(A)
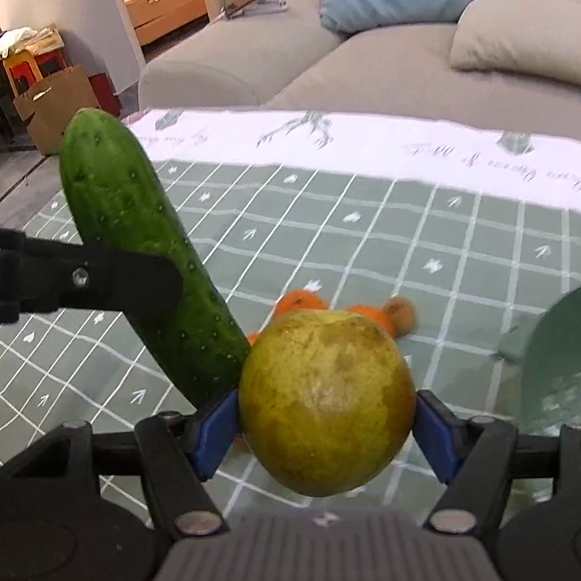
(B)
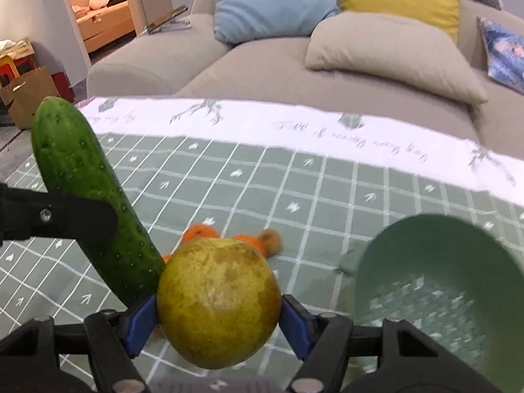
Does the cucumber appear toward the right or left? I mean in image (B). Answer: left
